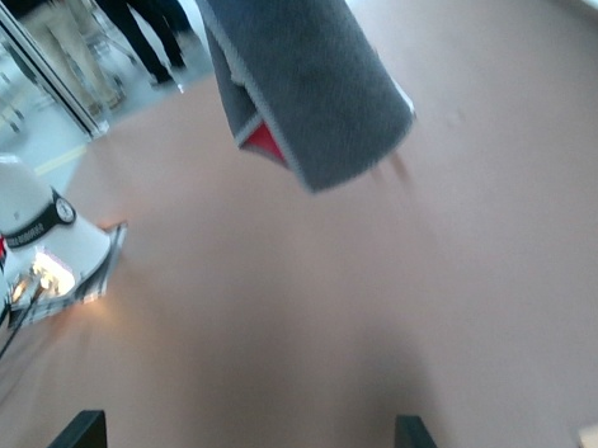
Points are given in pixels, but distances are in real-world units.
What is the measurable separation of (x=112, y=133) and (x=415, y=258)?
3.399ft

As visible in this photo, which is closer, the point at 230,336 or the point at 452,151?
the point at 230,336

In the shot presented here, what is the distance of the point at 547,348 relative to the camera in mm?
453

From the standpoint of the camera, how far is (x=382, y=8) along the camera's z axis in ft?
3.79

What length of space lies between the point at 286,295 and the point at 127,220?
0.47 metres

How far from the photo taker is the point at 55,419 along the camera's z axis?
0.66 m

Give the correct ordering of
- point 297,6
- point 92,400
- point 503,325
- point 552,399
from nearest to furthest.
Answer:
point 297,6
point 552,399
point 503,325
point 92,400

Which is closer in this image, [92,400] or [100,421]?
[100,421]

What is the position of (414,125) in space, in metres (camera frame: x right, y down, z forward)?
(0.181, -0.155, 0.783)

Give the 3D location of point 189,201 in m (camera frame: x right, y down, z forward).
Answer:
(-0.203, -0.042, 0.913)

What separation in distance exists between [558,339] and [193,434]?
0.40 meters

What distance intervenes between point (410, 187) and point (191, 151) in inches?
21.40

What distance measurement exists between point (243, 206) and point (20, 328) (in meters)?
0.46

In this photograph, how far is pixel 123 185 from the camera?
107.9cm

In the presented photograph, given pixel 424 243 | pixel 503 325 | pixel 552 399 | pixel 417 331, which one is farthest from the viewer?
pixel 424 243

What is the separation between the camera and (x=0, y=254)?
33.19 inches

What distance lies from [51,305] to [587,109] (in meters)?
0.89

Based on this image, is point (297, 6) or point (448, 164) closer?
point (297, 6)

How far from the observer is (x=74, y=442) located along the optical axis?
0.406 ft

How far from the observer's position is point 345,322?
56.9 cm

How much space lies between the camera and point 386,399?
484 mm

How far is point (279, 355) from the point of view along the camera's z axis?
22.65 inches

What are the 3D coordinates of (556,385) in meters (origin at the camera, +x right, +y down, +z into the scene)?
(0.227, 0.142, 0.428)
